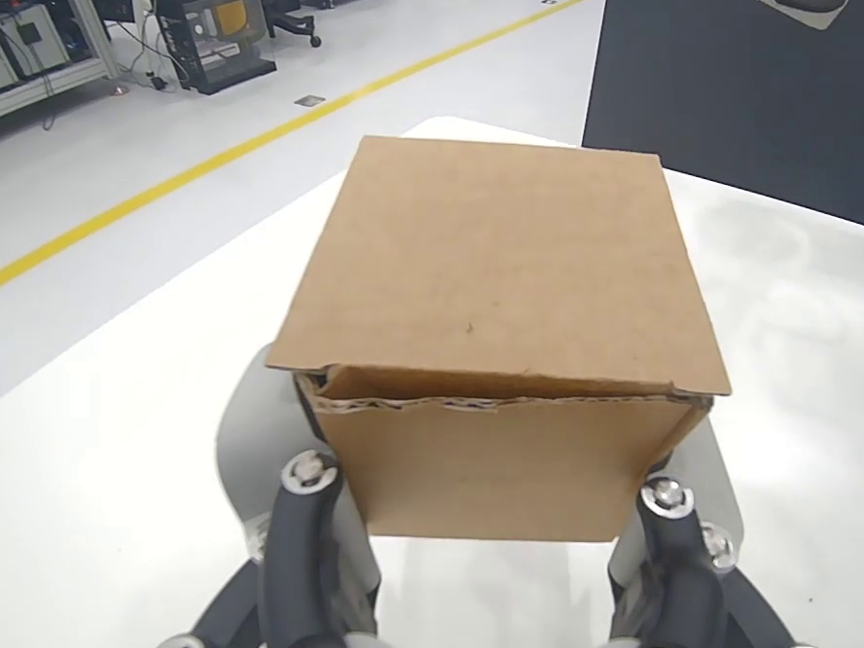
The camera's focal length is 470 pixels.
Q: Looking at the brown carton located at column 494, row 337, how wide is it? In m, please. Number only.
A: 0.083
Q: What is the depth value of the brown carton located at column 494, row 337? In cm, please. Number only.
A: 8.7
